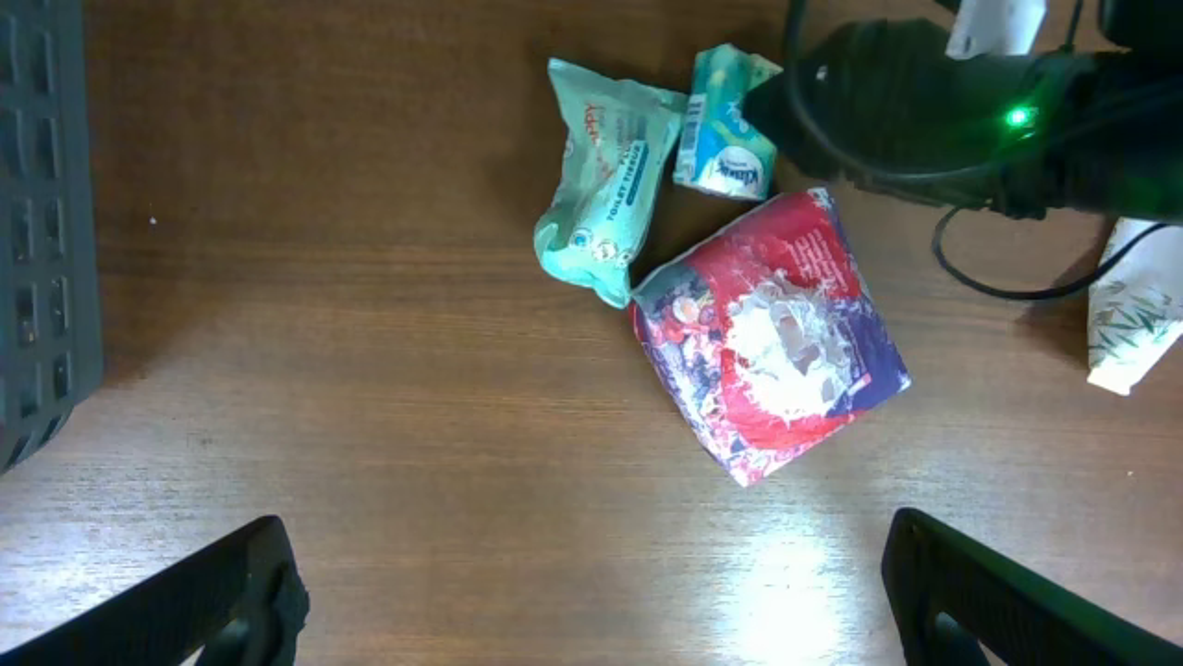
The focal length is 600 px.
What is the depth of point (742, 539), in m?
0.411
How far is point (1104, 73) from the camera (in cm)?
20.6
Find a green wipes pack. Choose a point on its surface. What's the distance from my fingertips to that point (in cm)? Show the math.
Where the fingertips would meet: at (586, 547), depth ~ 9.5 cm
Green wipes pack: at (621, 113), depth ~ 31.4 cm
Ahead = object depth - fingertip depth = 31.4 - 9.5 = 21.9 cm
Right of the fingertips ~ 1.6 cm
Down from the fingertips ~ -14.9 cm
Total distance = sqrt(ahead**2 + right**2 + down**2) = sqrt(21.9**2 + 1.6**2 + (-14.9)**2) = 26.5 cm
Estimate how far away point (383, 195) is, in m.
0.342
